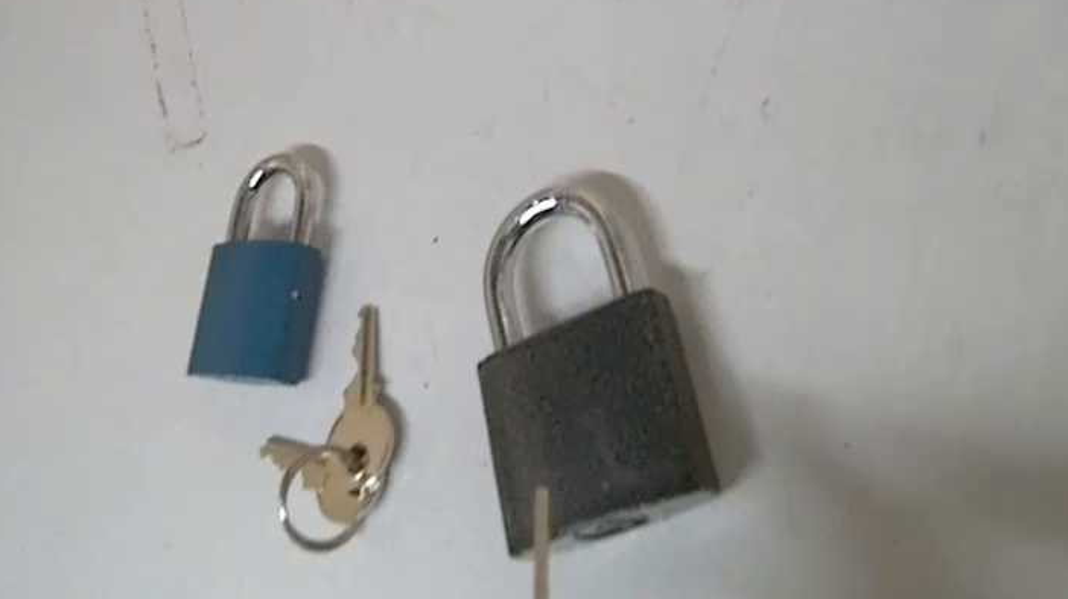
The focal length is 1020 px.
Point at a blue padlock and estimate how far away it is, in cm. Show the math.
Position in the image: (265, 272)
Opposite edges: (246, 381), (283, 154)
Apparent size = sqrt((283 - 246)**2 + (381 - 154)**2) = 230 px
Real size ~ 4.4 cm
Distance from the camera = focal length * real size / apparent size = 1020 * 4.4 / 230 = 19.5 cm
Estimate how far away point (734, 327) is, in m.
0.151
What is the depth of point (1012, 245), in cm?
13.5
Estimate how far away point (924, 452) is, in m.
0.133
